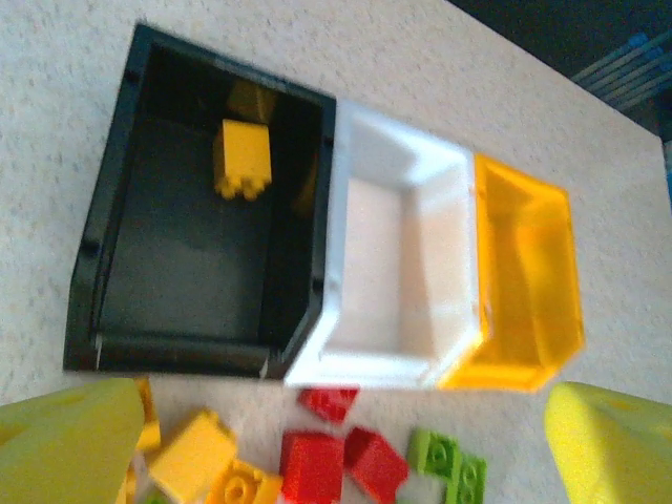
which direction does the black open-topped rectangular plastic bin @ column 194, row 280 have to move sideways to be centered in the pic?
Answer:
right
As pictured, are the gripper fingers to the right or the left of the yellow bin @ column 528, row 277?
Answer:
left
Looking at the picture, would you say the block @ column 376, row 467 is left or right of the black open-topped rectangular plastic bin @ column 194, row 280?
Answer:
right
